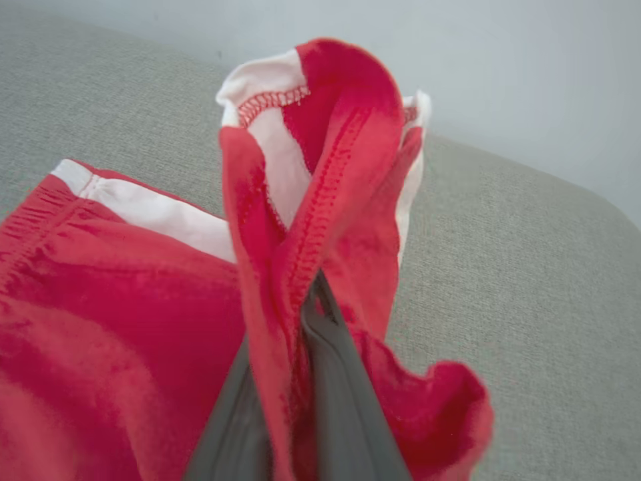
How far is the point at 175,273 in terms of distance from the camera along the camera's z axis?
0.177 meters

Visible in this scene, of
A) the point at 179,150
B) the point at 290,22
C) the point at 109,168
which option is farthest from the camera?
the point at 290,22

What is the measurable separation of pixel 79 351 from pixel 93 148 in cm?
13.3

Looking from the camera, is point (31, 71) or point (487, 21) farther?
point (487, 21)

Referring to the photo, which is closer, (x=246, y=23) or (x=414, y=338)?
(x=414, y=338)

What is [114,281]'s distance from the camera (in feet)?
0.569

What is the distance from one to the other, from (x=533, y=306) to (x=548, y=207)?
0.117 meters

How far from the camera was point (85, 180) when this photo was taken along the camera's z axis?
0.658 ft

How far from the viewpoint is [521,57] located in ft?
1.316

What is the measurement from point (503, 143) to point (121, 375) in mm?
537

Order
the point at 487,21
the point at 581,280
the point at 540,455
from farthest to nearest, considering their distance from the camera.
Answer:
the point at 487,21 > the point at 581,280 > the point at 540,455

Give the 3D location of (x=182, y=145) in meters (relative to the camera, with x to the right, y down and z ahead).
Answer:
(-0.097, -0.067, 0.232)

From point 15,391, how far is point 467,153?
36.8cm

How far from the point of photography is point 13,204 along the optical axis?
18.0 cm

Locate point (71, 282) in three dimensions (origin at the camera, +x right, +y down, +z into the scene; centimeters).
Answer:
(-13.7, 2.3, 17.1)

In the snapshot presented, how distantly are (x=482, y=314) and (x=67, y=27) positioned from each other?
0.416 metres

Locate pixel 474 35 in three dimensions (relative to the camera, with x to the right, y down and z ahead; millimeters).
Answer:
(177, -236, 393)

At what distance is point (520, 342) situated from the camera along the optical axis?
21.0 centimetres

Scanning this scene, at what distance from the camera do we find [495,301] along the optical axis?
222 mm

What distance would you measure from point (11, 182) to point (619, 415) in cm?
41.1

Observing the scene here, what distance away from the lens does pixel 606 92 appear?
41.1 cm

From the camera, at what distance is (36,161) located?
198 millimetres

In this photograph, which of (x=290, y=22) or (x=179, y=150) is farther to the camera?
(x=290, y=22)
